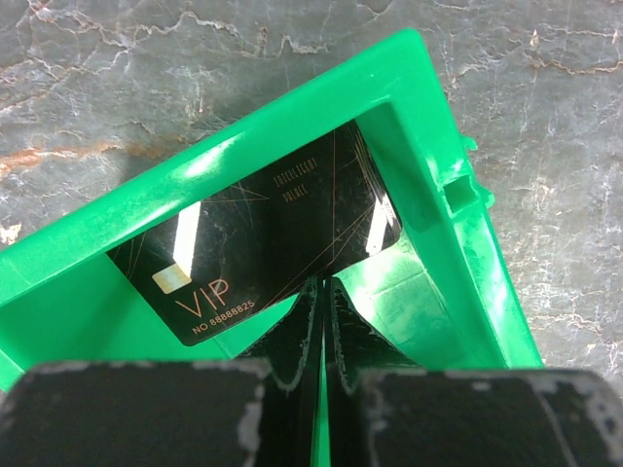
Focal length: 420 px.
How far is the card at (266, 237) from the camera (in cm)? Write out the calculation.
True size ≈ 8.8 cm
Endpoints: (146, 299), (380, 179)
Size in the image = sqrt((380 - 146)^2 + (299 - 179)^2) = 263 px
Distance from the camera = focal length * true size / size in the image = 420 * 8.8 / 263 = 14.1 cm
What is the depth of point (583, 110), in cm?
16.8
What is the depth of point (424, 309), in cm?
19.5
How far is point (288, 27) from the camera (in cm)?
14.6
